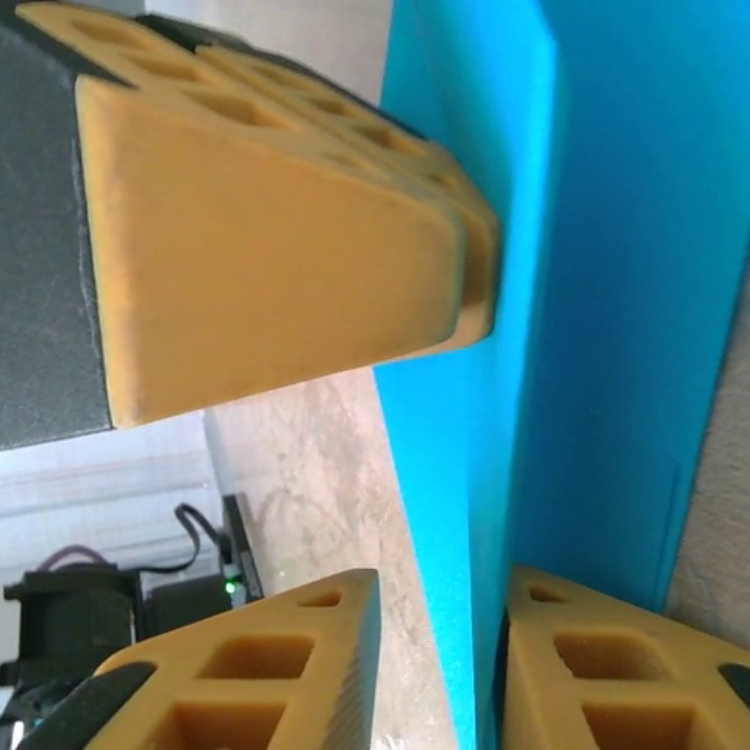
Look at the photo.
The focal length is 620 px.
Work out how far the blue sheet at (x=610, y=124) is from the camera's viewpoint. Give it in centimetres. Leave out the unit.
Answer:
7.5
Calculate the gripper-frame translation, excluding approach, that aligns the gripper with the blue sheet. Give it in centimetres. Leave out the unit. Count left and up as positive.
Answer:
-2.1, +6.6
